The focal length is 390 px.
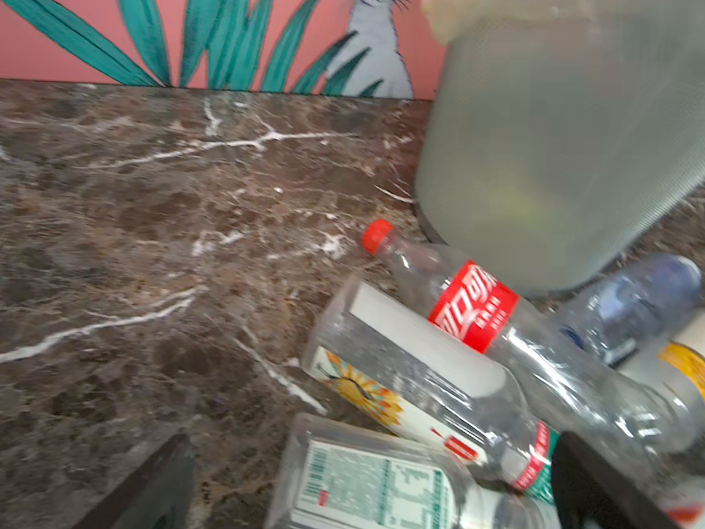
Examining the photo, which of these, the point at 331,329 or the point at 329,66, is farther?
the point at 329,66

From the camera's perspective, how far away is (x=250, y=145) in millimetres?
430

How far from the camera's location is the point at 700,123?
0.213 metres

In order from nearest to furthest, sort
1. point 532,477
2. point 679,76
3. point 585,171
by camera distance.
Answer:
1. point 679,76
2. point 532,477
3. point 585,171

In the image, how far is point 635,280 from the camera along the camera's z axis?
32.8cm

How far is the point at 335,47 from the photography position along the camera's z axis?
508 mm

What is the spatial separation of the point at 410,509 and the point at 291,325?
0.153 metres

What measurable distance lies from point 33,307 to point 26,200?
0.359 ft

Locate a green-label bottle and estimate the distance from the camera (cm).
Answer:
(378, 491), 20.2 cm

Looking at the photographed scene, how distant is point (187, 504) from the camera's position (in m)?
0.099

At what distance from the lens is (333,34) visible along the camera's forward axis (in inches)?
19.46

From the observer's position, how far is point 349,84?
0.549 meters

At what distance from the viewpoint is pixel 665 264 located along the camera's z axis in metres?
0.345

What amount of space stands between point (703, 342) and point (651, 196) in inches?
4.63

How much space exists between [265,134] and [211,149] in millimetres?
64

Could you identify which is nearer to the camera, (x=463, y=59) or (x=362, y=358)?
(x=362, y=358)

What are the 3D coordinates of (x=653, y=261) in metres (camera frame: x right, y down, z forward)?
(0.281, -0.004, 0.351)

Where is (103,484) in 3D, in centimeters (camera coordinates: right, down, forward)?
(-14.1, 11.6, 24.0)
